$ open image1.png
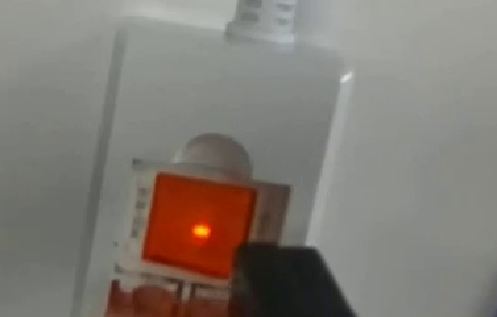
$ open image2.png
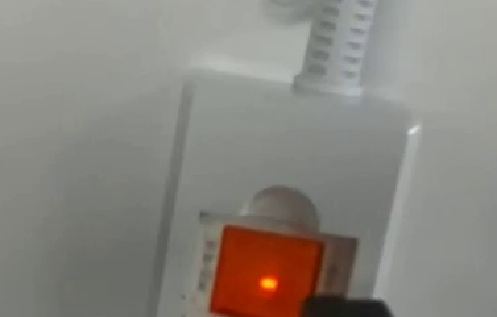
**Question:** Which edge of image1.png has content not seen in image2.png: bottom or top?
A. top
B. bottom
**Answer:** B. bottom

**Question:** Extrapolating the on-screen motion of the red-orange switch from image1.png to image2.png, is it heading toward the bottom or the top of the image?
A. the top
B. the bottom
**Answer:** B. the bottom

